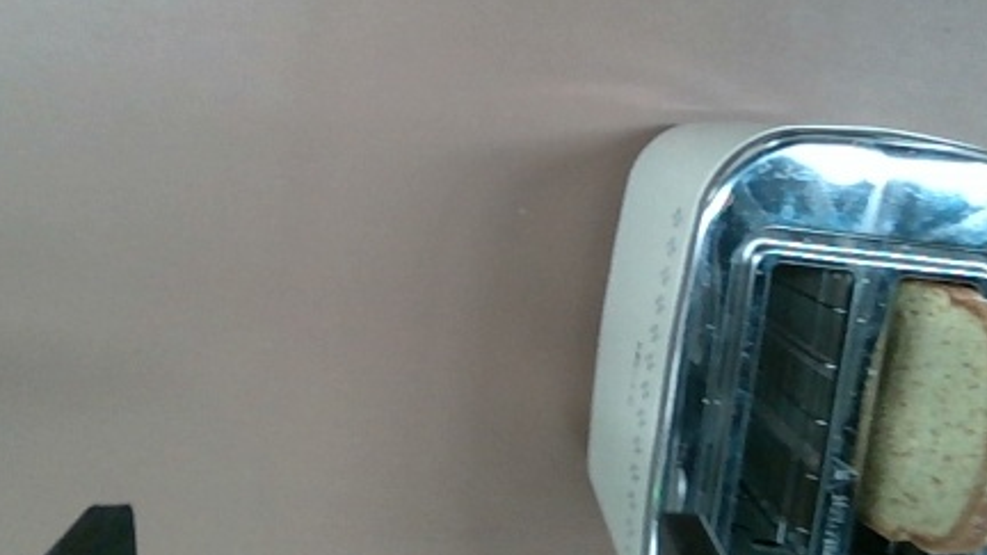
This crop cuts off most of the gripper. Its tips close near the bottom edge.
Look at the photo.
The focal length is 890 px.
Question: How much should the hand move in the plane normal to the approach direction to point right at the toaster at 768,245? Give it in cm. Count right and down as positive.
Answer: 13.6, -2.3

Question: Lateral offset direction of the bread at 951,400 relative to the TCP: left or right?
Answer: right

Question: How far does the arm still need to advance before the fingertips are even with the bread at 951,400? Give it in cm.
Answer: 17.1

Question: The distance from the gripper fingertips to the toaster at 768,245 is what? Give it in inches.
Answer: 9.4

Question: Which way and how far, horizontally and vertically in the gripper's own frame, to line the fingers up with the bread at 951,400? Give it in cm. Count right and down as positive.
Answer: 20.1, 3.4

